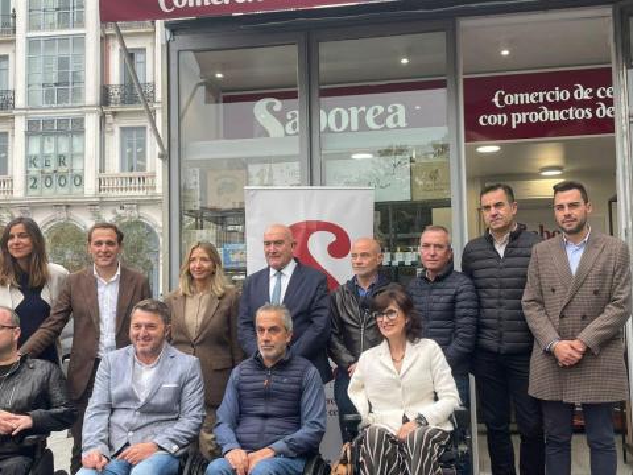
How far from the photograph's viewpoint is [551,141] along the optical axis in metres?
6.53

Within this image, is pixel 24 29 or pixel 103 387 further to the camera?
pixel 24 29

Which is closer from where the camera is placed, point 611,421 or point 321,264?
point 611,421

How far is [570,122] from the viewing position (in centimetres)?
630

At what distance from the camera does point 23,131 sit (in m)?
35.5

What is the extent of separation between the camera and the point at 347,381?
3.97 metres

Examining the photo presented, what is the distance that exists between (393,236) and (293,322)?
1653 millimetres

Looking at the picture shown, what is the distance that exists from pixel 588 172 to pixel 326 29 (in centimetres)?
428

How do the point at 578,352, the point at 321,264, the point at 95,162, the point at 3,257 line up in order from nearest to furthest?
the point at 578,352 → the point at 3,257 → the point at 321,264 → the point at 95,162

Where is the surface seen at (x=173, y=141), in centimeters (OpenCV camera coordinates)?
(-112, -75, 552)

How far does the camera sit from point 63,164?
35206 millimetres

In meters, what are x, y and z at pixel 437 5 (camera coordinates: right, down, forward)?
(0.88, -1.68, 5.00)

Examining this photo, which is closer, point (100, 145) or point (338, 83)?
point (338, 83)

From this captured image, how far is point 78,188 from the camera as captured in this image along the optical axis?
34.8 m

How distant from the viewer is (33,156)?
3556 centimetres

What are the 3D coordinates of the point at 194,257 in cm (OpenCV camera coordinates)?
(-71, 12, 408)

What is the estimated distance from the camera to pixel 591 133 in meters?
6.28

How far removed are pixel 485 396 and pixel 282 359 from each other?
1301 millimetres

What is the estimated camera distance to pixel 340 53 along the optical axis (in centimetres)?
541

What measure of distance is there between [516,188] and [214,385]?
5.83 meters

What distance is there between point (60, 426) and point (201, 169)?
2.56 meters

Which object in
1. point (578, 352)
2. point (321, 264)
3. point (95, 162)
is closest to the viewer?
point (578, 352)

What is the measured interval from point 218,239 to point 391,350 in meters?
2.38
